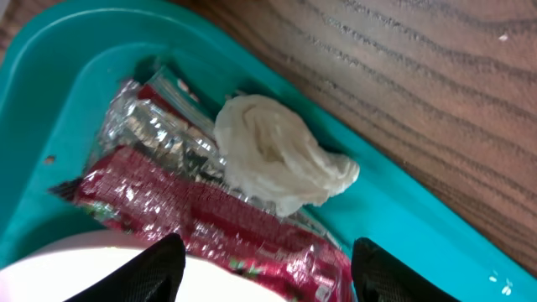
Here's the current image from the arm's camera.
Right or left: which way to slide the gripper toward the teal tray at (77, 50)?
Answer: Left, no doubt.
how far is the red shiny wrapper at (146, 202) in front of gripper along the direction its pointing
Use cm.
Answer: 0.6 cm more.
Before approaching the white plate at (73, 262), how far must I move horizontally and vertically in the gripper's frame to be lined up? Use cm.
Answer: Shift 8.9 cm left and 2.8 cm down.
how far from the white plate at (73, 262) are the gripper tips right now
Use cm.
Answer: Roughly 9.5 cm.
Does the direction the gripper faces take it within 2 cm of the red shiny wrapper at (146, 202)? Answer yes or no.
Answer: no
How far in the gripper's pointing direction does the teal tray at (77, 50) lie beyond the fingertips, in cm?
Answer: 2.5 cm along the approach axis.
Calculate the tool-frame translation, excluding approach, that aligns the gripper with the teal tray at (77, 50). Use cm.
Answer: It's 6.3 cm left and 6.3 cm up.
